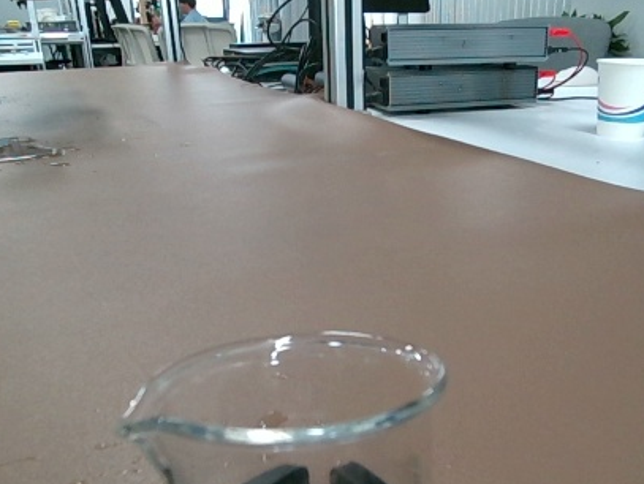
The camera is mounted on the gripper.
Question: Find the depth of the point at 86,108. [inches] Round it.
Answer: 37 inches

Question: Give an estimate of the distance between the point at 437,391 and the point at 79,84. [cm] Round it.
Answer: 131 centimetres

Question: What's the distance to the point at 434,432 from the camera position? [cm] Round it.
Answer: 19 centimetres

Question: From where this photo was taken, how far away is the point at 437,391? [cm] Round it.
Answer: 13 centimetres

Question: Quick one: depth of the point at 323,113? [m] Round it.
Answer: 0.81 metres

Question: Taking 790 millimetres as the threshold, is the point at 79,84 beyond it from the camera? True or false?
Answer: true

